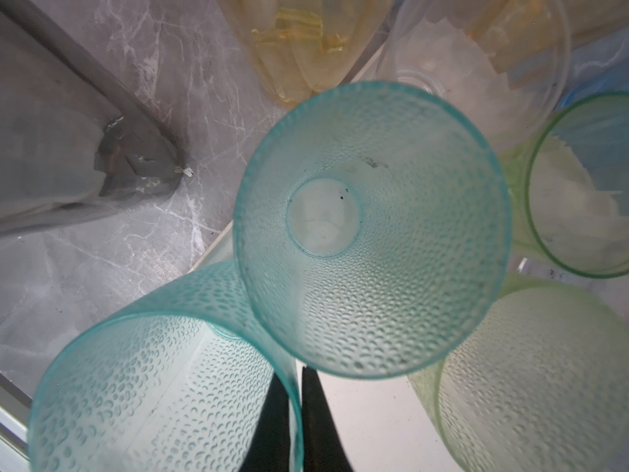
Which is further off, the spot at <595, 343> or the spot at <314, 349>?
the spot at <595, 343>
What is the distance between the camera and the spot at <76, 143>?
roughly 79 millimetres
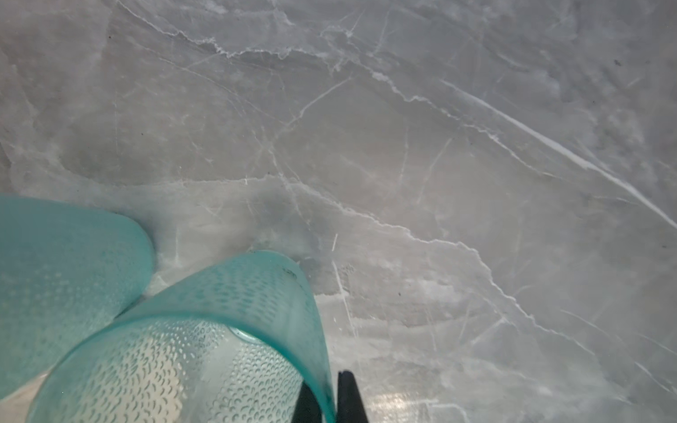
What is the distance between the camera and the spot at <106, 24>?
roughly 194 millimetres
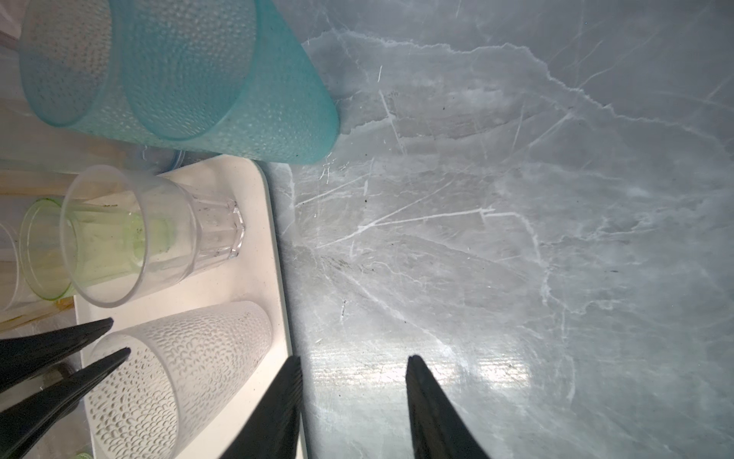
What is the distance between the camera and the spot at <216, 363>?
roughly 164 millimetres
